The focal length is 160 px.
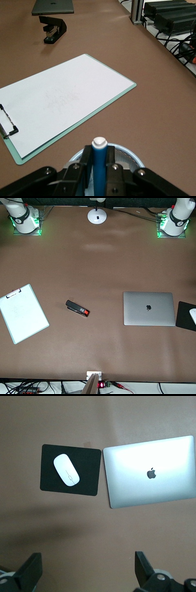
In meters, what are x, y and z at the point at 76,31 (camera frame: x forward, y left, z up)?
(0.665, 0.088, 0.274)

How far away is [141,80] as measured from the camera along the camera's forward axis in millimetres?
421

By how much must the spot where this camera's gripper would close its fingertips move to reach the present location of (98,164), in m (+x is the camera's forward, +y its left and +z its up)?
(-0.010, 0.002, -0.004)

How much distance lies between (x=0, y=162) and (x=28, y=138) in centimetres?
5.4

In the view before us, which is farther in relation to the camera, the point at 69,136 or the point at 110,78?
the point at 110,78

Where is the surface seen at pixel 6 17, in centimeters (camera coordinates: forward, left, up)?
(80.3, 44.2, 39.1)

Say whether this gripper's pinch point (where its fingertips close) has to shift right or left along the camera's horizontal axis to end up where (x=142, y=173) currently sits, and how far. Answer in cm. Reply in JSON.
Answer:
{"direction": "right", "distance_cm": 2.8}

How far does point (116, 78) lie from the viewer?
1.405ft

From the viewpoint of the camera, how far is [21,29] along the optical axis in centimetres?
69.6

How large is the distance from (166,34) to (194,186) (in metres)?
0.596

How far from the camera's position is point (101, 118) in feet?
1.089

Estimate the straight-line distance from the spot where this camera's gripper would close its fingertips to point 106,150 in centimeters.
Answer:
1.8

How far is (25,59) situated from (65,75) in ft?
0.543

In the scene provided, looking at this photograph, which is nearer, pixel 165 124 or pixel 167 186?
pixel 167 186

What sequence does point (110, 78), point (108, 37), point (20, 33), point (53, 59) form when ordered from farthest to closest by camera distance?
point (20, 33) > point (108, 37) > point (53, 59) > point (110, 78)

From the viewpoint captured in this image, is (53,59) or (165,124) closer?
(165,124)

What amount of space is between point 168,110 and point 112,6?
0.839 meters

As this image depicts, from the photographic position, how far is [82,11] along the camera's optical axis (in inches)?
34.26

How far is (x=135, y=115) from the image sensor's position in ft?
1.096

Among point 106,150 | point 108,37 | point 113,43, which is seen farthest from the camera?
point 108,37

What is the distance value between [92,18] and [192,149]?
73.1 cm

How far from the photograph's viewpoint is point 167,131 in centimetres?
30.2

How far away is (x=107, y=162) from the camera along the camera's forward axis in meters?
0.126

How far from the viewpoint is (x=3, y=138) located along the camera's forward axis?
11.90 inches

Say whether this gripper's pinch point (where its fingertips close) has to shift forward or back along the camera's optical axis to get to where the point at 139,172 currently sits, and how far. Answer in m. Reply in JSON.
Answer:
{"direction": "back", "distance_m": 0.056}

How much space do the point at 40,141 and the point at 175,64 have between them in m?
0.429

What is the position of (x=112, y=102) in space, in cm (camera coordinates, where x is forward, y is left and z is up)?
(36.3, -3.3, -1.0)
